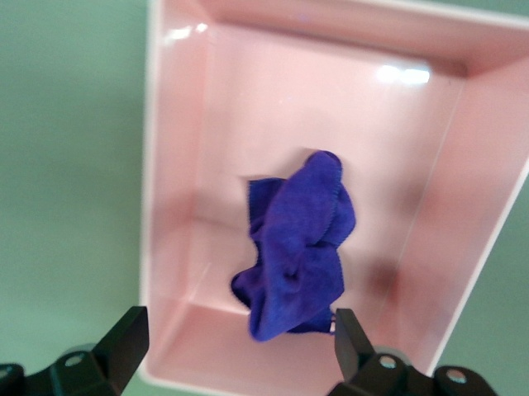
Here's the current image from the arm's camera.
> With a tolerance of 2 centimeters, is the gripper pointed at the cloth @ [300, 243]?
No
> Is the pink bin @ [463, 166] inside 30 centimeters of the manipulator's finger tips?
Yes
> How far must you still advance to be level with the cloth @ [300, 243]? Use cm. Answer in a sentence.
Projected onto the approach axis, the distance from the fingertips to the cloth @ [300, 243] comes to 12.0 centimeters.
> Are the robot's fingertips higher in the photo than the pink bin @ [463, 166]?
No.
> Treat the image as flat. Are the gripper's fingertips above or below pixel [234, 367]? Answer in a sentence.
The gripper's fingertips appear above pixel [234, 367] in the image.
